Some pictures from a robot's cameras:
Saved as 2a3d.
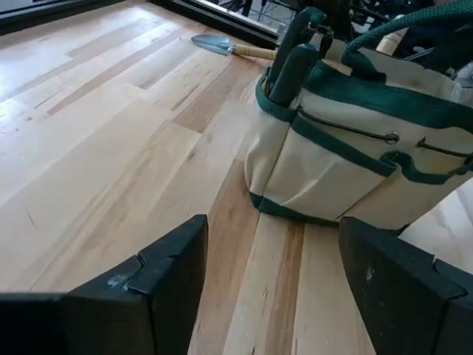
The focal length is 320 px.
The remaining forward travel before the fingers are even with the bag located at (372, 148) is 13.2 cm.
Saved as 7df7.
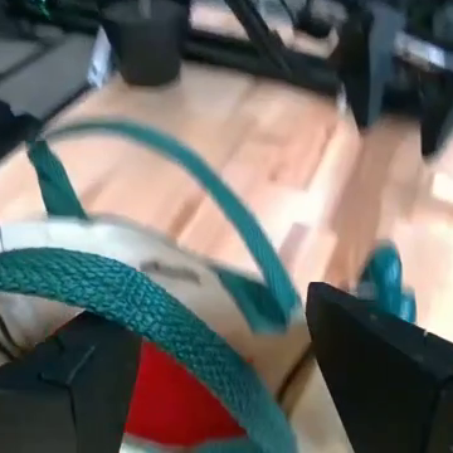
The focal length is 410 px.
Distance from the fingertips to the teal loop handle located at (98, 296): 3.7 cm.
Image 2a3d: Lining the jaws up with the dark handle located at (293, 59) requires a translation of 2.1 cm to the right and 5.8 cm up.
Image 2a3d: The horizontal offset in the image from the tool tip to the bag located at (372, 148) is 8.3 cm to the right.
